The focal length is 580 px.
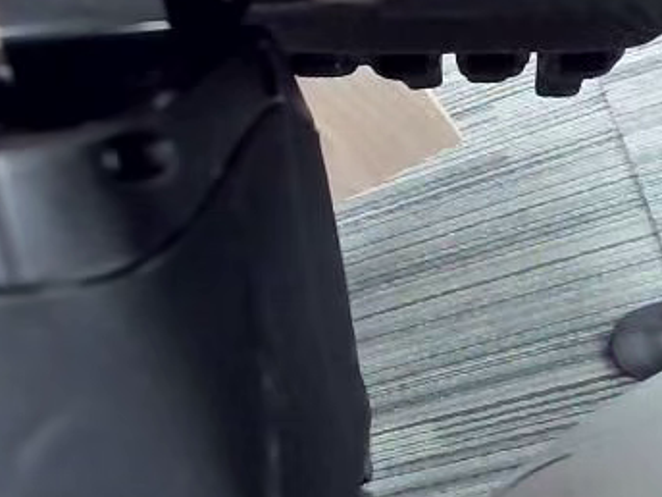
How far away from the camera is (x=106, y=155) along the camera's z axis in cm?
4.5

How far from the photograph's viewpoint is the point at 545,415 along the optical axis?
594 millimetres

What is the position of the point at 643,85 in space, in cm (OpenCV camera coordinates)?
(34.1, -17.6, 58.6)

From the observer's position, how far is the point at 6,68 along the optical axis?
2.02 inches

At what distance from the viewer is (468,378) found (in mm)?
636

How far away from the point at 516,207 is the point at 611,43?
587 millimetres

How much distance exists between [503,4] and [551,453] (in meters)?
0.074

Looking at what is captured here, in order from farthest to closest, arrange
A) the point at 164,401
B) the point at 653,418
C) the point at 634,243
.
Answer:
the point at 634,243
the point at 653,418
the point at 164,401

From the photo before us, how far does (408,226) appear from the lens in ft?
2.285

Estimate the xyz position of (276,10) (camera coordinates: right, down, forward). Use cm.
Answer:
(-0.6, -2.7, 6.5)

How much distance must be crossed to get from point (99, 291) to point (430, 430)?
646 mm

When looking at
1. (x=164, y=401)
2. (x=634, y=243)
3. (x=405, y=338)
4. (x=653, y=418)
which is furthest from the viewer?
(x=405, y=338)

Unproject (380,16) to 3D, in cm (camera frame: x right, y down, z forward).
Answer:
(0.6, -2.7, 6.6)

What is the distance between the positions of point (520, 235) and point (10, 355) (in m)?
0.628

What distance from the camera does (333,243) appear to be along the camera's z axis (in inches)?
3.07

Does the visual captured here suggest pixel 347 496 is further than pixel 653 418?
No

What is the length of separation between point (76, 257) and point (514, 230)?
63.0 cm

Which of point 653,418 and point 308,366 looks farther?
point 653,418

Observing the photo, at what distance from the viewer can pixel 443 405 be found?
0.646 metres

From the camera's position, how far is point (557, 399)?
0.590m

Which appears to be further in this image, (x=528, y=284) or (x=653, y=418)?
(x=528, y=284)

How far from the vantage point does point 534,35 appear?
6.9 centimetres

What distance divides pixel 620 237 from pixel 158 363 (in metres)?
0.617
